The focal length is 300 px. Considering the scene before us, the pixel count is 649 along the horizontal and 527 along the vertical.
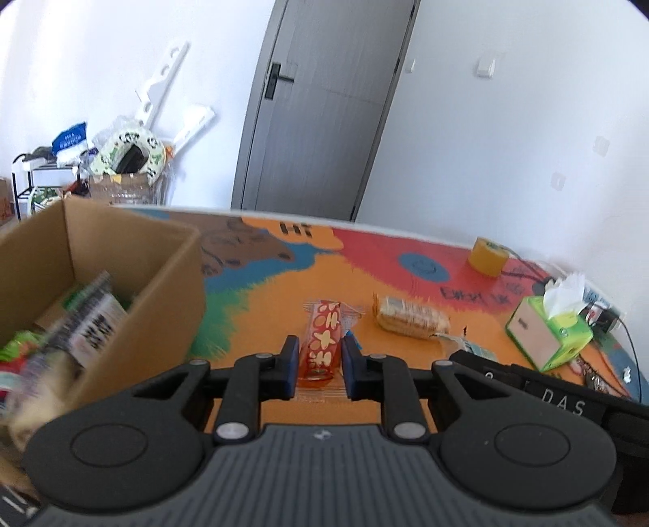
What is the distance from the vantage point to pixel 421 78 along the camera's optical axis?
135.2 cm

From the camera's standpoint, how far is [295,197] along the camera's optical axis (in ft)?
6.282

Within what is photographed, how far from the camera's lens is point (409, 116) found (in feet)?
4.860

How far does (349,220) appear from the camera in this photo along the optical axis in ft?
6.882

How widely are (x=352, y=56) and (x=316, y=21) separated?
0.310 m

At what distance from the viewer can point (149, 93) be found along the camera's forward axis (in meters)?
1.214

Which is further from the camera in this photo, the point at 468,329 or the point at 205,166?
the point at 205,166

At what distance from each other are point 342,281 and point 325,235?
127 mm

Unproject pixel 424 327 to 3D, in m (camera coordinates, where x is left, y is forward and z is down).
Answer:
(-0.109, 0.304, 0.059)

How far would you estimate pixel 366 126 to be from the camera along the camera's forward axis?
1744 millimetres

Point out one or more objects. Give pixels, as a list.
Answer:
- open brown cardboard box [134,292]

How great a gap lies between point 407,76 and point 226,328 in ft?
5.990

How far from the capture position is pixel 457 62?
3.483ft

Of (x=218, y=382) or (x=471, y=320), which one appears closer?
(x=218, y=382)

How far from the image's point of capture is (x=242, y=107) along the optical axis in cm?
150.8

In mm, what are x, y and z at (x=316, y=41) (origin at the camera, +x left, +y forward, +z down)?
(28, 1374, -1327)

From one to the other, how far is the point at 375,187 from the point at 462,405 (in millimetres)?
1877

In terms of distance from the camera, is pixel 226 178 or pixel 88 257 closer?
pixel 88 257
